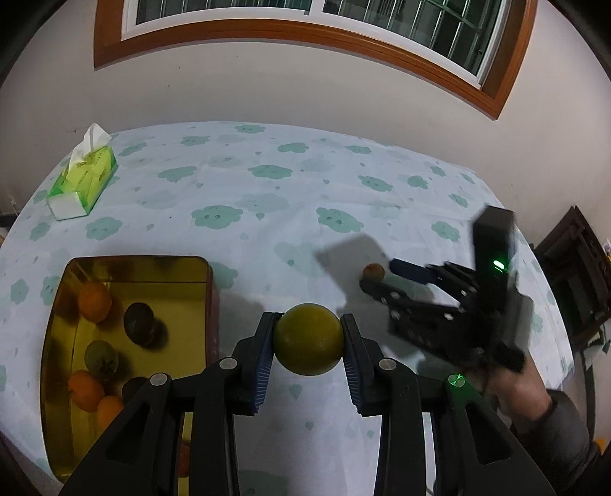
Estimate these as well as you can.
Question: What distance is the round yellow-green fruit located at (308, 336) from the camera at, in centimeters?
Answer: approx. 9.7cm

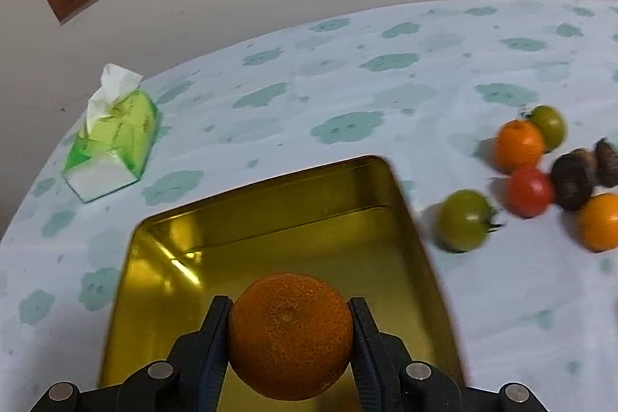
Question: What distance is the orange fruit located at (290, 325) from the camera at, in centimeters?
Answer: approx. 9.1cm

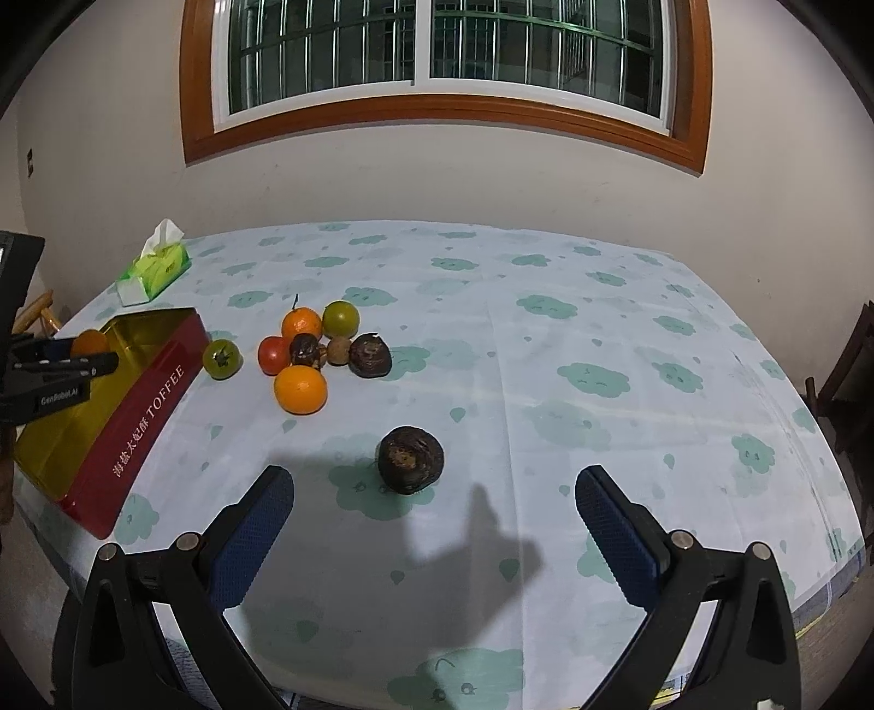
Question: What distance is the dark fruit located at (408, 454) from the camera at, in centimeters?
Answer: approx. 19.0cm

